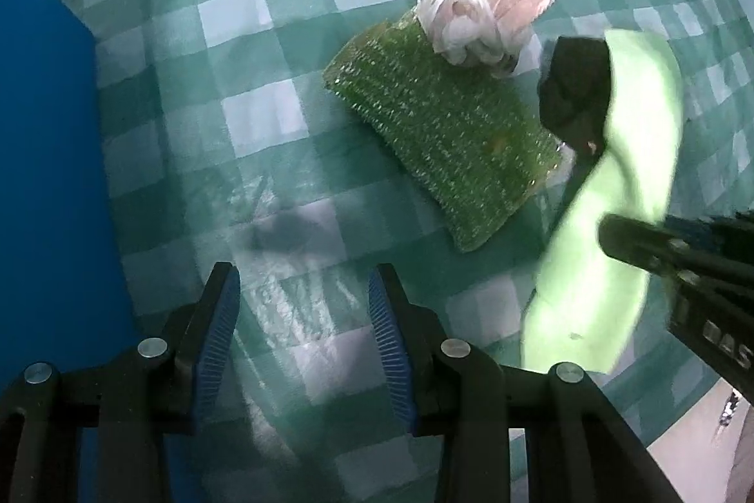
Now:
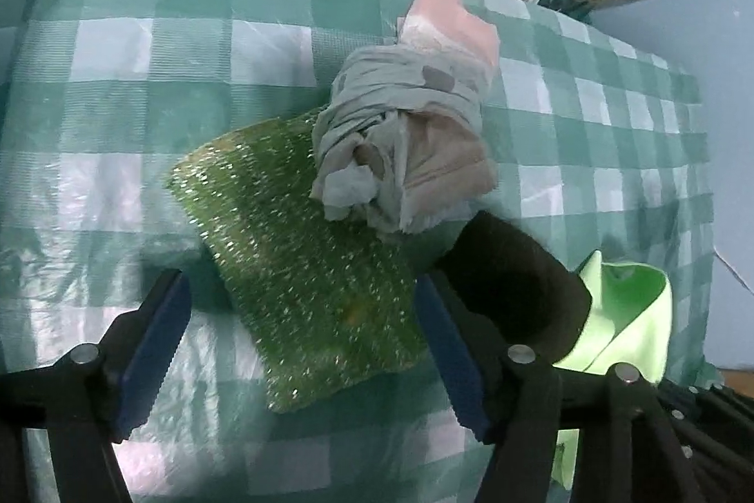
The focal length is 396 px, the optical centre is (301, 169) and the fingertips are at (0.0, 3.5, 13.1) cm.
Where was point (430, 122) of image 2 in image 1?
out of view
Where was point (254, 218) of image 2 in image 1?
[399, 88]
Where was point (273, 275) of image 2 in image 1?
[427, 127]
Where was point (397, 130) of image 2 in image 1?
out of view
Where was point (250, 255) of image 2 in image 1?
[406, 116]
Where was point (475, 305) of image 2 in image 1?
[582, 111]
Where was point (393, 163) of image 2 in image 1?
[481, 9]
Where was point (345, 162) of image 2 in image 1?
[450, 17]
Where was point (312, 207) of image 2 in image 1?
[436, 72]
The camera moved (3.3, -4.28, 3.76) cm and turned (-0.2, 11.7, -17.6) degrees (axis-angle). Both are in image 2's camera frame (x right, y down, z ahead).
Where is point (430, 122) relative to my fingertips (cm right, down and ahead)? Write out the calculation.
In image 1: out of view, so can't triangulate
Depth by eye ≈ 11.4 cm
Right of the camera ≈ 3.9 cm
Down from the camera ≈ -1.4 cm
From the fingertips = (right, down, depth) − fingertips = (3.9, -1.4, 11.4) − (0.0, 3.5, 13.1) = (3.9, -4.9, -1.7) cm
Would the fingertips close on that exact spot? no
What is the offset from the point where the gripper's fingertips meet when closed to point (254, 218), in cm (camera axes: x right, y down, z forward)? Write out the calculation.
In image 1: (399, 88)
Lens distortion: small
Corrected for the turn = (399, 88) rotated by (0.2, -11.7, 17.6) degrees = (337, 110)
Parallax in y = 110 − 218 = -108 px
Pixels from centre = 110 − 169 = -59 px
Depth = (focal length × move down − pixels from centre × move ahead) / parallax = (396 × (-4.28) − (-59) × 3.76) / (-108) = (-1694.88 − (-221.84)) / (-108) = -1473.04 / (-108) = 13.6 cm
Right of the camera = (x − centre x) × depth / focal length = (254 − 301) × 13.6 / 396 = -1.6 cm
Down from the camera = (y − centre y) × depth / focal length = (218 − 169) × 13.6 / 396 = 1.7 cm
From the fingertips = (right, down, depth) − fingertips = (-1.6, 1.7, 13.6) − (0.0, 3.5, 13.1) = (-1.6, -1.8, 0.5) cm
Would the fingertips close on that exact spot? maybe
